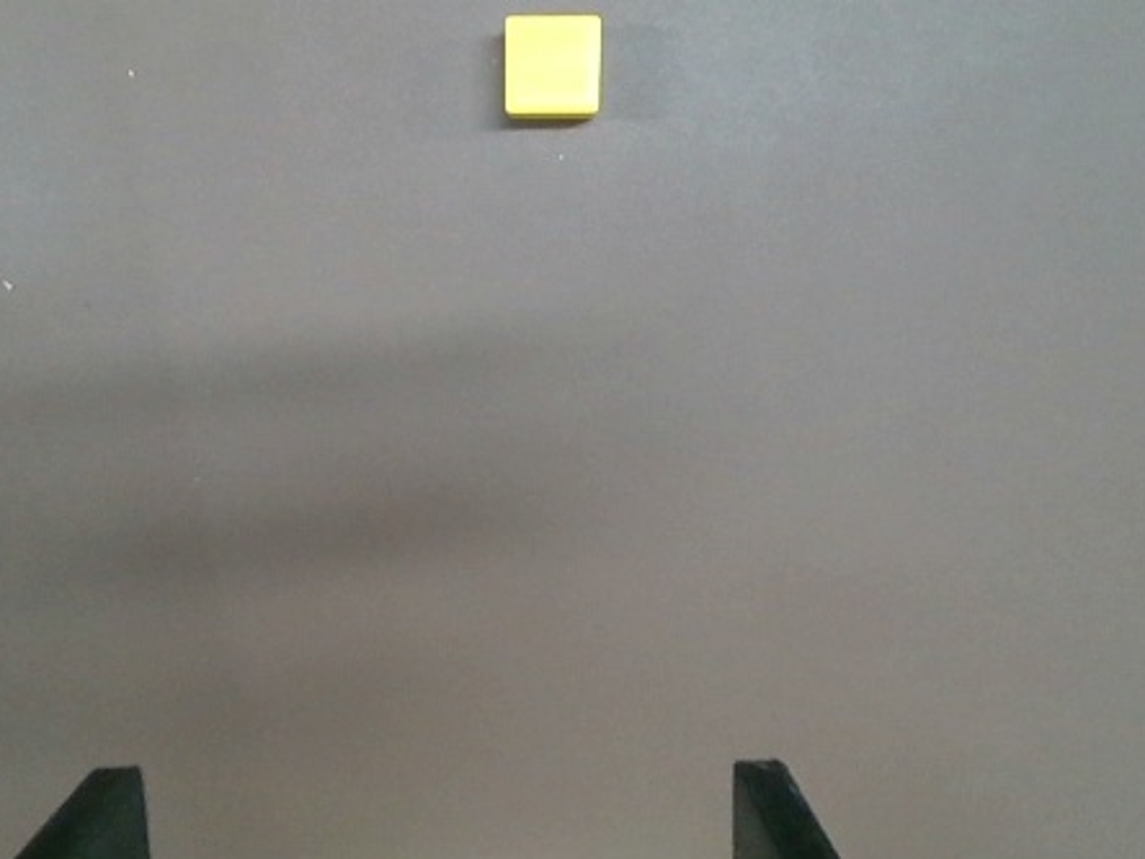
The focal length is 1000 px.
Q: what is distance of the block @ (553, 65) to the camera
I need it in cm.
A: Close to 53.1 cm.
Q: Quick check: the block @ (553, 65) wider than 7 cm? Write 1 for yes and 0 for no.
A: 0
